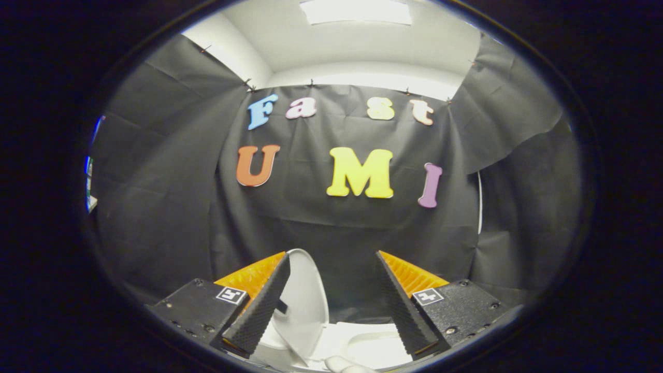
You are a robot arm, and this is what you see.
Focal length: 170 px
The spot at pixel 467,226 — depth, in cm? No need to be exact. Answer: around 81 centimeters
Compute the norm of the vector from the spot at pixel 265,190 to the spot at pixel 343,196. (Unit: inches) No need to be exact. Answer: around 20 inches
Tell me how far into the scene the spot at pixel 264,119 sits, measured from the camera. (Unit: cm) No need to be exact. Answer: around 110 centimeters
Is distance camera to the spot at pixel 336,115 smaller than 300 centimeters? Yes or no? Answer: yes
